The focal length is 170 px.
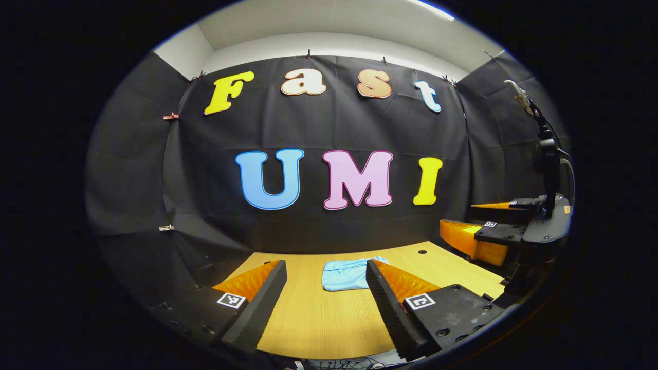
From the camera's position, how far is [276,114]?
70.9 centimetres

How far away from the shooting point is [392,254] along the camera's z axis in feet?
2.682

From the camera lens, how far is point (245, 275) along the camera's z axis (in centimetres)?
10.2

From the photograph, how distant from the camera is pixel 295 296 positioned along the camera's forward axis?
0.486m

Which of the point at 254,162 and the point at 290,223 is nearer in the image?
the point at 254,162

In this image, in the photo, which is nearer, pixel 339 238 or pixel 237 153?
pixel 237 153

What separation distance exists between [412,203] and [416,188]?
0.325ft

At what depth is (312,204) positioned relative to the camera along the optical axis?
0.782 meters

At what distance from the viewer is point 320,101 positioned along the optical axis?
73.3 centimetres

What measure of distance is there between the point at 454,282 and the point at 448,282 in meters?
0.034

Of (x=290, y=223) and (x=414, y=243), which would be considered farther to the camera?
(x=414, y=243)

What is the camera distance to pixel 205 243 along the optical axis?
0.674 meters

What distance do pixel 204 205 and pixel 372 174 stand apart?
0.907 m

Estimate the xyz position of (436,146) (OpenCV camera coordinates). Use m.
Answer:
(0.600, -0.274, 0.791)

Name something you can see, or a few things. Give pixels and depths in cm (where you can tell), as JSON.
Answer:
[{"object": "cable", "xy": [569, 164]}, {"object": "light blue shirt", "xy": [349, 274], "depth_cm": 65.8}, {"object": "wooden table", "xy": [318, 319]}]

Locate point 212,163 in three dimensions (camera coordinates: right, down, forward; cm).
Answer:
(-61.4, -14.9, 68.1)

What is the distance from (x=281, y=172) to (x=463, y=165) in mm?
1071

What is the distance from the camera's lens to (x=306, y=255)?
865 mm
